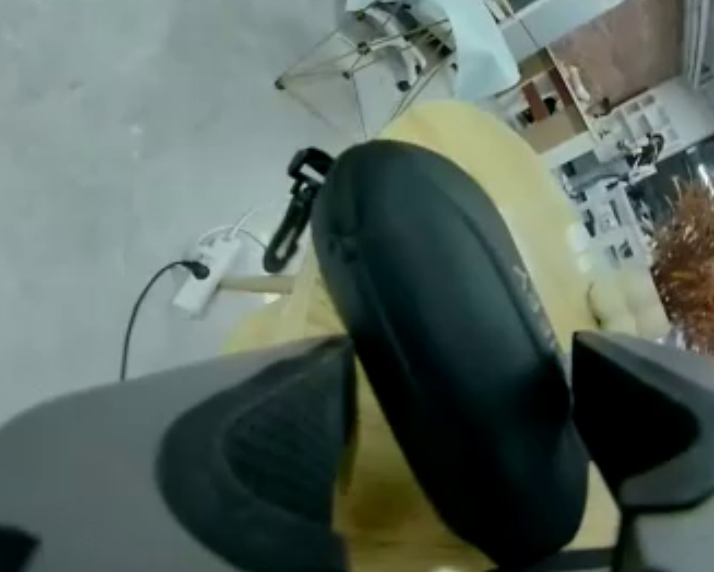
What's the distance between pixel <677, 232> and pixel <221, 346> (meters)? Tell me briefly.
About 0.839 m.
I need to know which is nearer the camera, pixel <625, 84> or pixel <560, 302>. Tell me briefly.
It's pixel <560, 302>.
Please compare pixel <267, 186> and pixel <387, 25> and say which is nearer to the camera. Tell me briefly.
Pixel <267, 186> sits closer.
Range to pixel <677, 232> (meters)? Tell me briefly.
The depth is 0.238 m.
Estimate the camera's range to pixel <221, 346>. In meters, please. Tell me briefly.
It's 0.771 m away.
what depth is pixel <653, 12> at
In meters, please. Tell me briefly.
Around 1.668 m.
